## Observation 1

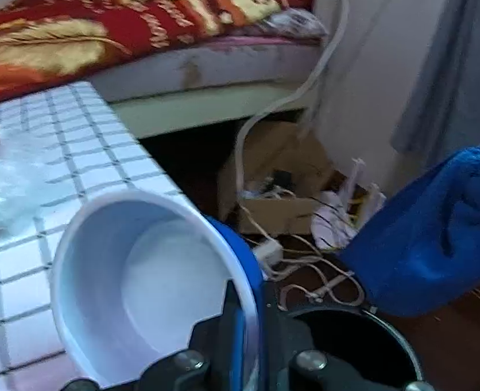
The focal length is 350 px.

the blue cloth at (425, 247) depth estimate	171 mm
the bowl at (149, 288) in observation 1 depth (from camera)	144 mm
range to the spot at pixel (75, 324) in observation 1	124 mm
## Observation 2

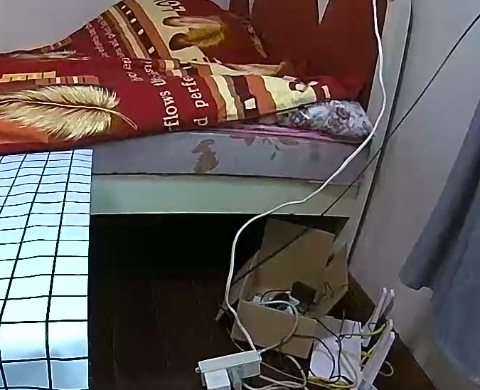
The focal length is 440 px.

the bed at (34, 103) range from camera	829 mm
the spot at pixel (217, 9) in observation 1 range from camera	753 mm
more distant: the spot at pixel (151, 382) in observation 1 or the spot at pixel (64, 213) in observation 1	the spot at pixel (64, 213) in observation 1
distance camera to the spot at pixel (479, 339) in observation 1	676 mm
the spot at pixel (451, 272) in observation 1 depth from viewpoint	158 mm
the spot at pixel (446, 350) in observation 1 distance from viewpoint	660 mm
